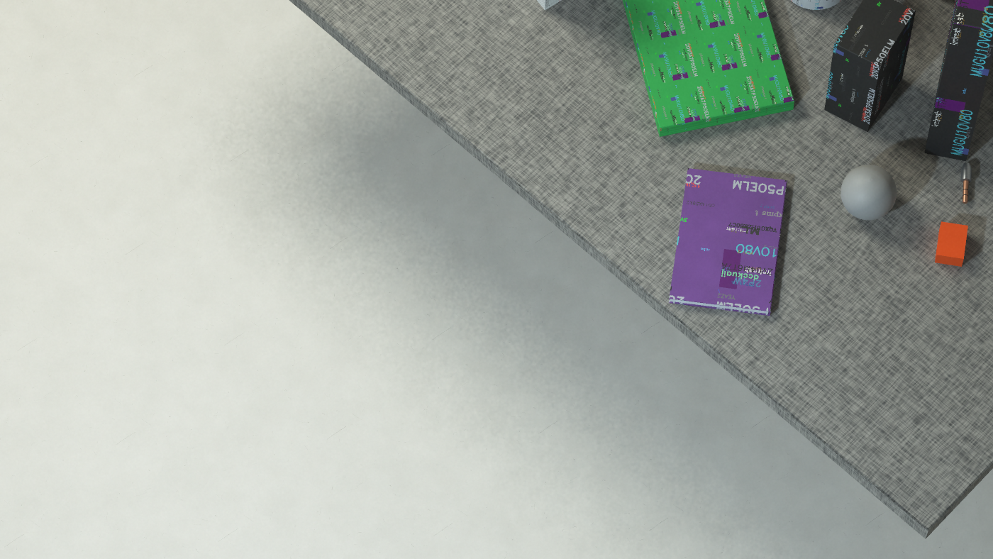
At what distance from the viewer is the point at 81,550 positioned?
385.3cm

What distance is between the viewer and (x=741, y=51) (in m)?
3.385

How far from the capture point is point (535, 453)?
12.770ft

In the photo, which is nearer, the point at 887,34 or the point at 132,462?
the point at 887,34

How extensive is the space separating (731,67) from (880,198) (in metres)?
0.265

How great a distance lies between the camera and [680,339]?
12.995 feet

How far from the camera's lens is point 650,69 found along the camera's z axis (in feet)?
11.085

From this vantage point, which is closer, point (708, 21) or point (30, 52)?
point (708, 21)

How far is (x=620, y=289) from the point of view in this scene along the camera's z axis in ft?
13.117

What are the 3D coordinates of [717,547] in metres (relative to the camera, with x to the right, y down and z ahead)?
(0.308, 0.373, 3.822)

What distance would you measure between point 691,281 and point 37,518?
1.124m

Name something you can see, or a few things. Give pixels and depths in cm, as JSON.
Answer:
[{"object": "book", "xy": [728, 242], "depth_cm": 328.6}, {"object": "box", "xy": [869, 61], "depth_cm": 321.6}]

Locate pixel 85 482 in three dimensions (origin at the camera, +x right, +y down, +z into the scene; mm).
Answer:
(-584, 288, 3897)

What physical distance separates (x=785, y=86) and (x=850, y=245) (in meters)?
0.220

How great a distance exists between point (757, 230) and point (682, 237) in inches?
3.56

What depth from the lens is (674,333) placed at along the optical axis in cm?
396.5

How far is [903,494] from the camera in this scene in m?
3.153
